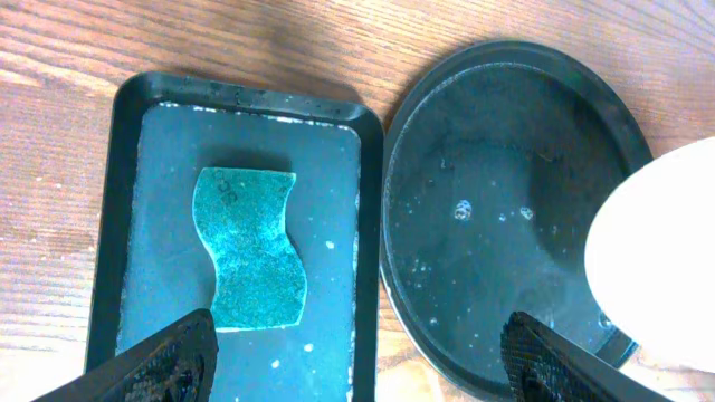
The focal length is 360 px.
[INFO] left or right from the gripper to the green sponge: left
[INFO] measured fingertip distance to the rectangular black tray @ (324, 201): 21.7 cm
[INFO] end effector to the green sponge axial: 14.5 cm
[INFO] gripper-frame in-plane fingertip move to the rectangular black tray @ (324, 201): left: 3.0 cm / down: 6.3 cm
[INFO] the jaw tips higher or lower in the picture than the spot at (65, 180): lower
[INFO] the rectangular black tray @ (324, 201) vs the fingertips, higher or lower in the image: higher
